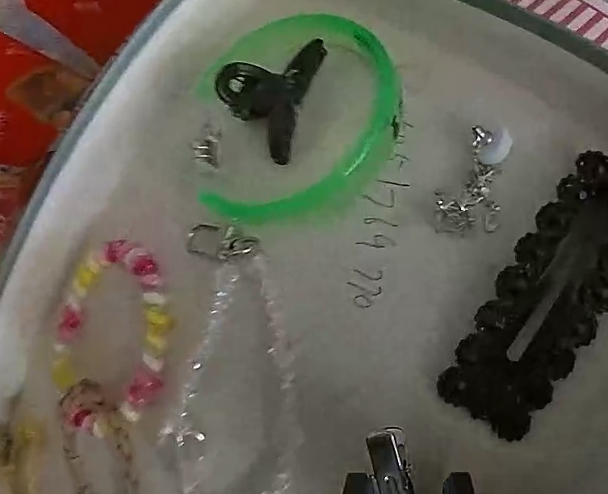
1. How far is the spot at 310,68 from where the picture was taken, in meters? Leave out the unit.
0.16
2. How far is the spot at 350,381 from where the picture was taken, in meters? Leave out the unit.
0.14
3. How far is the spot at 491,301 from where the picture was taken, in meters? Leave out the unit.
0.12
4. How far is the spot at 224,428 from where the picture was taken, in meters? Leave out the unit.
0.15
5. How far is the spot at 319,257 from where the picture was taken, in meters? Leave out the unit.
0.15
